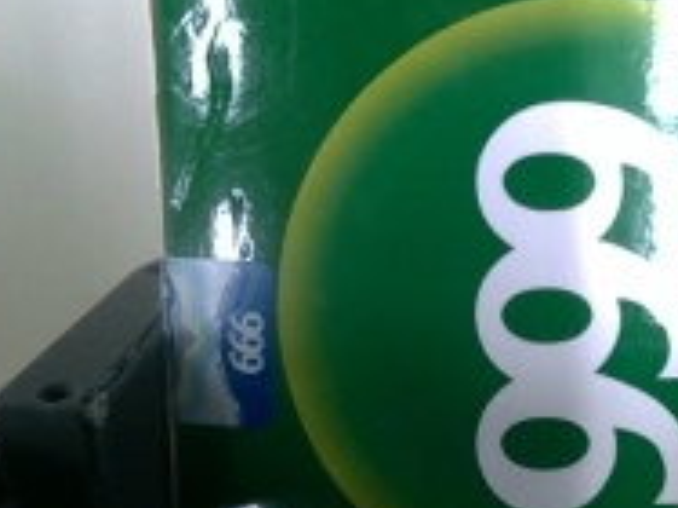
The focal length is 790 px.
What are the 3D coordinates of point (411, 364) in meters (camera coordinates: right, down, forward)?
(0.007, 0.010, 0.074)

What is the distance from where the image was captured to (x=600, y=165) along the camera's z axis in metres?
0.069

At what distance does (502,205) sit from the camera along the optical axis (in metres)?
0.071

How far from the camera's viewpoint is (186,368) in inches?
3.11

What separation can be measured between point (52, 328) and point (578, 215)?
147mm

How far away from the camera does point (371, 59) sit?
0.236 ft

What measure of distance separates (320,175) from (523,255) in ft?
0.066

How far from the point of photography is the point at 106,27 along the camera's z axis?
0.181 m

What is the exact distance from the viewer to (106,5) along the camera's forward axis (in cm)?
18.0

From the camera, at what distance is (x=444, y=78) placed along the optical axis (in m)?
0.071

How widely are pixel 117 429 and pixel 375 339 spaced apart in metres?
0.023

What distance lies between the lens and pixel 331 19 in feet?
0.238

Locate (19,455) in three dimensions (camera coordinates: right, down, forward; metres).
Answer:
(-0.026, 0.017, 0.071)

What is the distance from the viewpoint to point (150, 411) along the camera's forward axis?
78mm

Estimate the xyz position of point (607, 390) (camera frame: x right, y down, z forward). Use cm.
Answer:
(2.5, 1.3, 7.1)

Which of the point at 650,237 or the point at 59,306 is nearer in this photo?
the point at 650,237

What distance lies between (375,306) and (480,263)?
11mm

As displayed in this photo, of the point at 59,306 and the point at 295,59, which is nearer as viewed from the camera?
the point at 295,59

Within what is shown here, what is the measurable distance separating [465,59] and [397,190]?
13 mm
